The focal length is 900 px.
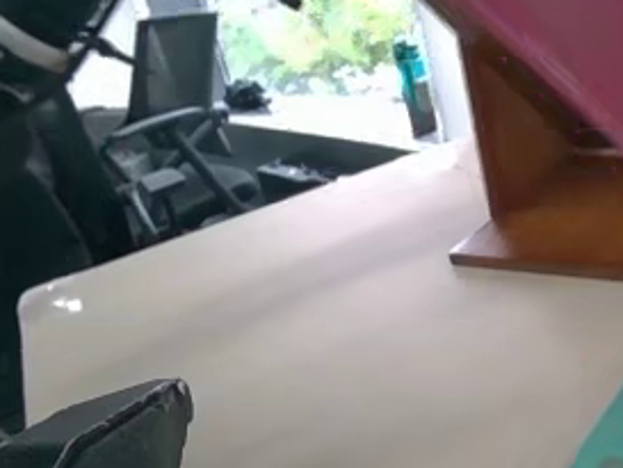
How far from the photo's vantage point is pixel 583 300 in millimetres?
489

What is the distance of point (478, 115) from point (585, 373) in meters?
0.25

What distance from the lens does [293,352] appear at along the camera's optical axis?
0.54 metres

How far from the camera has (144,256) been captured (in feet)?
2.62

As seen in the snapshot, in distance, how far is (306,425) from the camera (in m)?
0.46

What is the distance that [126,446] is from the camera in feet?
0.28

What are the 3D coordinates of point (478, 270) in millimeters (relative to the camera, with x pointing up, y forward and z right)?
(-23, 568, 106)

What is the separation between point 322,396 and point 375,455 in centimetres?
7.1

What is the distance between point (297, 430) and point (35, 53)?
0.22 metres

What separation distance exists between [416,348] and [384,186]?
0.989ft

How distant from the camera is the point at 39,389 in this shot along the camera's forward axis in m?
0.60

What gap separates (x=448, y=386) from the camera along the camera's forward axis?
1.476 feet

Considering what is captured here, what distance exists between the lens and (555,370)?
43.1 cm

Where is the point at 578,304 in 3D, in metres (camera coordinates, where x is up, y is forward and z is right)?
(-0.039, 0.485, 0.147)

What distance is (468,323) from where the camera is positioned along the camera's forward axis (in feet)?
1.66

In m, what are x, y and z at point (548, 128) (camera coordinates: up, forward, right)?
(0.078, 0.661, 0.175)

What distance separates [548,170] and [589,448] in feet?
1.19

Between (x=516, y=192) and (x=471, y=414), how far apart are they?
0.26 metres
